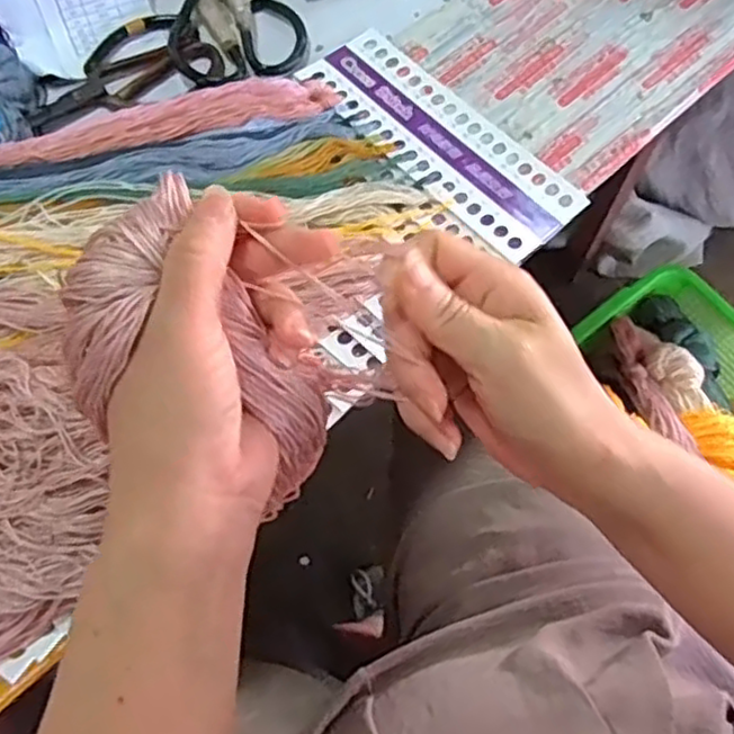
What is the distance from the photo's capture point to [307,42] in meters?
0.61

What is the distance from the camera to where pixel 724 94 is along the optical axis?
97.4 cm

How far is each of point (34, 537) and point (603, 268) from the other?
39.56 inches

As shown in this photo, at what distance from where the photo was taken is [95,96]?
59.0cm

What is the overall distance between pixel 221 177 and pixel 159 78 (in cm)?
13.2

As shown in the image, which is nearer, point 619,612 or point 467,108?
point 619,612

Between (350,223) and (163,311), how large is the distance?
0.28 meters

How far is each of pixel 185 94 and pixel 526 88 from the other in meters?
0.27

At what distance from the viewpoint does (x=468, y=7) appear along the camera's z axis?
2.050 feet

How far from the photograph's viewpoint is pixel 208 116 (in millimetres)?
545

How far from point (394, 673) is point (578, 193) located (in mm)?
358

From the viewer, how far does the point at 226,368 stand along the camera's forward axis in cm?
27.3

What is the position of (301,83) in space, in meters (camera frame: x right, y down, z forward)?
(-0.052, -0.225, 0.581)

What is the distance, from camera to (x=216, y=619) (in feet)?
0.94

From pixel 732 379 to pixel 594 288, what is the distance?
0.24 meters

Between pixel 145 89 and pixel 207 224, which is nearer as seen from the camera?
pixel 207 224

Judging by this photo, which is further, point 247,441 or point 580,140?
point 580,140

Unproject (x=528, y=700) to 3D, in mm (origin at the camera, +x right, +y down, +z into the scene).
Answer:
(92, 185, 449)

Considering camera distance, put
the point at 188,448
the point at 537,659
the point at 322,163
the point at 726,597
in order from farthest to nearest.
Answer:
1. the point at 322,163
2. the point at 537,659
3. the point at 726,597
4. the point at 188,448

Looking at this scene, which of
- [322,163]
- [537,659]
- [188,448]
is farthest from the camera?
[322,163]

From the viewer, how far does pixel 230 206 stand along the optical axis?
0.28 metres

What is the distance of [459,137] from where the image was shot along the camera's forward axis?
57.5cm

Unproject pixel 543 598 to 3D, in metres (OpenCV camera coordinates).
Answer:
(0.123, 0.157, 0.543)
